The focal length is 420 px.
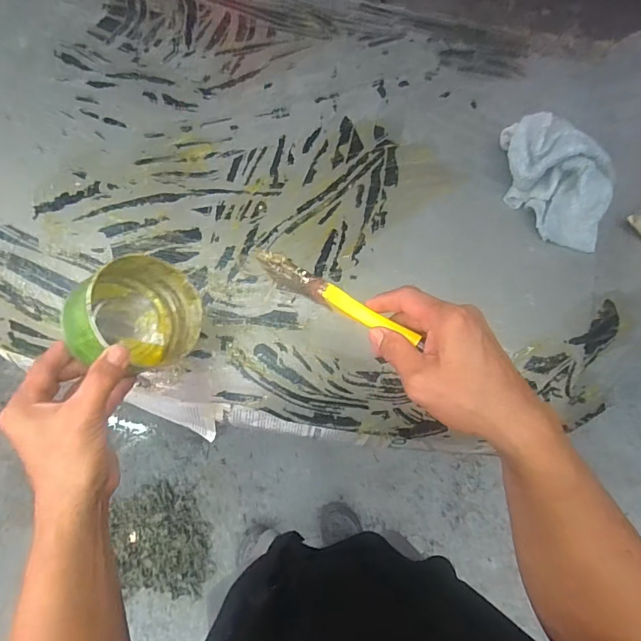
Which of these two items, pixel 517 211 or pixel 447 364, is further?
pixel 517 211

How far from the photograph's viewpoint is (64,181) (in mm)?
545

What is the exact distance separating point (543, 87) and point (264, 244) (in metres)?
0.590

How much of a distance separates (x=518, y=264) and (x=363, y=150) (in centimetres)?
26.6

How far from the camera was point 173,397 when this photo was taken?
507 millimetres

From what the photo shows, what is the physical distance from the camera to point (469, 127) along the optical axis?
0.655m

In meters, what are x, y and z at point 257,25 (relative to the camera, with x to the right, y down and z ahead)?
(-0.107, -0.500, 0.718)

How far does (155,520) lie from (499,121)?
4.210 ft

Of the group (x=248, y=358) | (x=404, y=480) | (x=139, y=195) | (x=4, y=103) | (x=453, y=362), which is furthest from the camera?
(x=404, y=480)

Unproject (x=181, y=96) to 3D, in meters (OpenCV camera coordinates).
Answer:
(-0.205, -0.331, 0.624)

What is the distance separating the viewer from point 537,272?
55.8cm

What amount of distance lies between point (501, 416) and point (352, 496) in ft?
3.763

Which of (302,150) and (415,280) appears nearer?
(415,280)

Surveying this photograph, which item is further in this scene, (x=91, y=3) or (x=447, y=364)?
(x=91, y=3)

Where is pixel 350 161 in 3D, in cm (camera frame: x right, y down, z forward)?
(4.2, -22.4, 59.6)

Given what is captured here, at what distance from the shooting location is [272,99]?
63.2 cm

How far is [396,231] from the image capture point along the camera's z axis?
1.816 ft

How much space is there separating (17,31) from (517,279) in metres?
0.843

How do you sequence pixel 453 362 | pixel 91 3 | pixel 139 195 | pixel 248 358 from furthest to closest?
pixel 91 3, pixel 139 195, pixel 248 358, pixel 453 362

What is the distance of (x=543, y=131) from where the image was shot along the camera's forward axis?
0.574 metres

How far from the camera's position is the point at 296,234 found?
0.537 meters

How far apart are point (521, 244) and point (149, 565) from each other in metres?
1.229

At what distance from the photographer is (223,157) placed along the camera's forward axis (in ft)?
1.896
